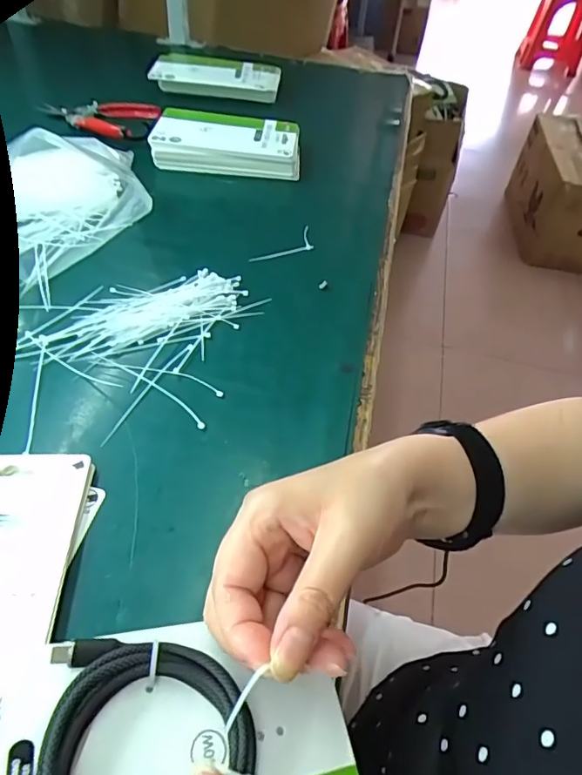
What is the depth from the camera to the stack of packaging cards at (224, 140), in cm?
65.4
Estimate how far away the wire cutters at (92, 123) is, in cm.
69.6
